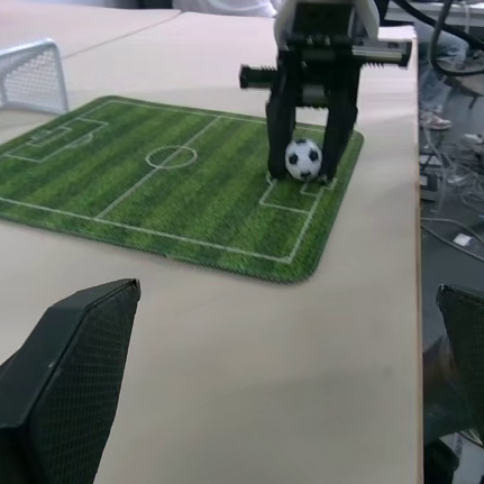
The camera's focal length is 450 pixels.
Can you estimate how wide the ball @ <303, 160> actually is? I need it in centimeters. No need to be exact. 2 cm
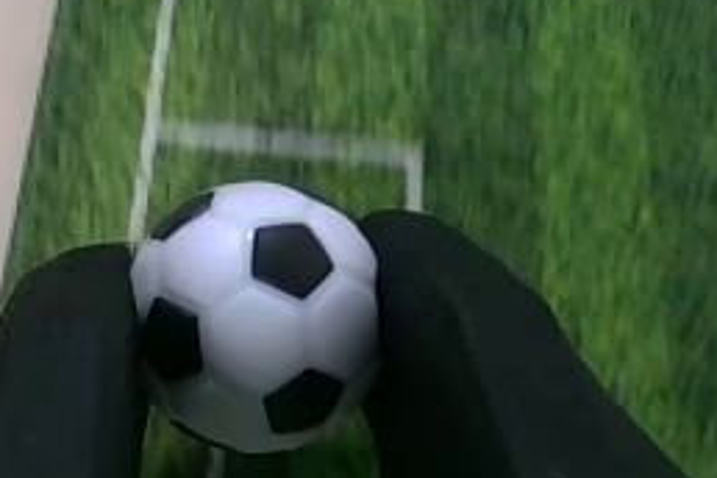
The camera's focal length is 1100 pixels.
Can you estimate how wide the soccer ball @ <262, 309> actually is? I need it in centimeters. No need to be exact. 2 cm
